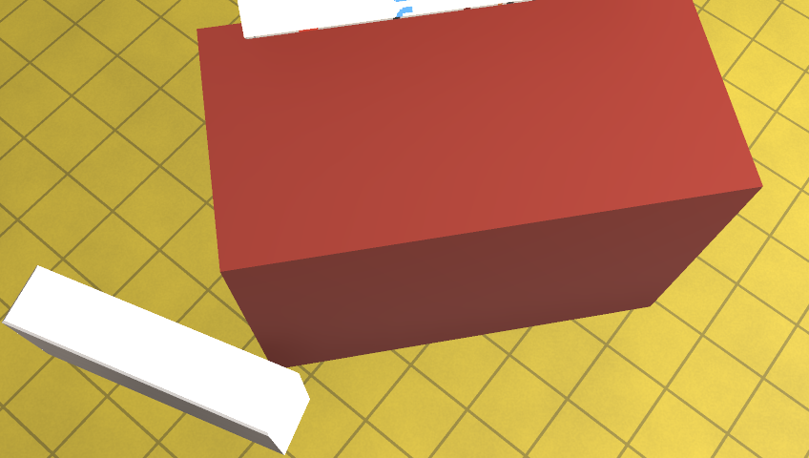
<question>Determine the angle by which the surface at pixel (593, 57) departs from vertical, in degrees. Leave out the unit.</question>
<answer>90</answer>
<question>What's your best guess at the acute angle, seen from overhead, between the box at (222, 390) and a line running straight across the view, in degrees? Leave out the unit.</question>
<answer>22</answer>
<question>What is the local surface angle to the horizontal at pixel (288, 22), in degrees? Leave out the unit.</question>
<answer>45</answer>
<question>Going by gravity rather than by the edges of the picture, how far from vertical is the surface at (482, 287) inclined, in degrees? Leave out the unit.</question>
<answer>0</answer>
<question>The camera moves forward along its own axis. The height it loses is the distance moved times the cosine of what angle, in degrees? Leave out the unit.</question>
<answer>23</answer>
